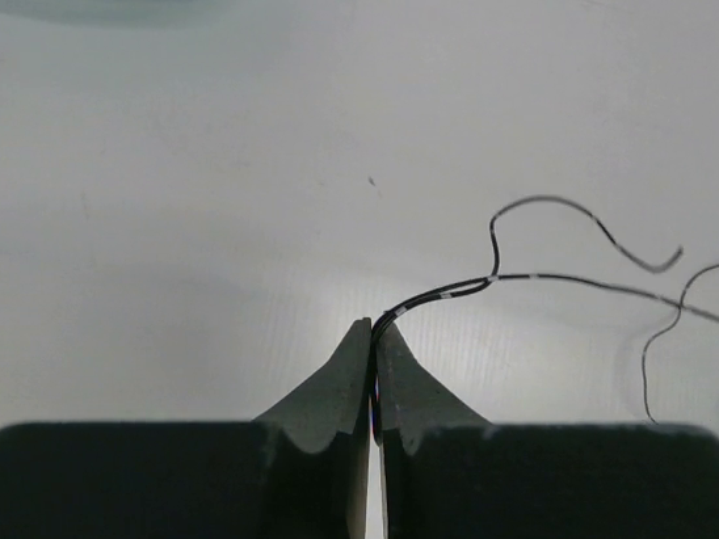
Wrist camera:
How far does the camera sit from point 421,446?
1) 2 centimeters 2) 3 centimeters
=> 2
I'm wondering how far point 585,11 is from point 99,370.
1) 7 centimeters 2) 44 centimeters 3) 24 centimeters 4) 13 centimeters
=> 2
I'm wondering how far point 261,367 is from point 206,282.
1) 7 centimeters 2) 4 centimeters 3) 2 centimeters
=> 1
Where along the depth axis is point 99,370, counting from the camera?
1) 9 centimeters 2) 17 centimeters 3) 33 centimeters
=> 3
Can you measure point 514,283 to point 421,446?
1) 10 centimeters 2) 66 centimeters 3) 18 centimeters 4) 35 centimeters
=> 4
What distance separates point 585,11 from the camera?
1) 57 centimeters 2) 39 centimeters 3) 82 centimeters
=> 2
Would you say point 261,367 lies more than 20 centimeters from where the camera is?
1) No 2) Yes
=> 2
